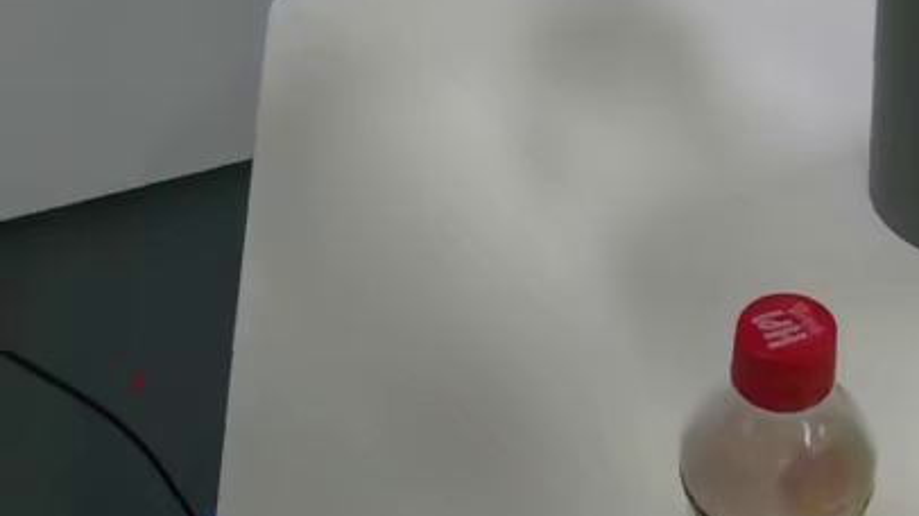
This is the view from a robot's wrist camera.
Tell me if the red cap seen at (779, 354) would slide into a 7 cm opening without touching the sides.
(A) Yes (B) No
(A) Yes
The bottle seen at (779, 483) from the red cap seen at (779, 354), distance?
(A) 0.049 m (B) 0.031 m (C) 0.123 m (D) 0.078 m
(A) 0.049 m
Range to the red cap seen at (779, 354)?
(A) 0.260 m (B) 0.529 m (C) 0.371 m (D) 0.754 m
(A) 0.260 m
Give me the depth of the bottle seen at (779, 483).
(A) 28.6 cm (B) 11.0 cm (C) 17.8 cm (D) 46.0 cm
(A) 28.6 cm
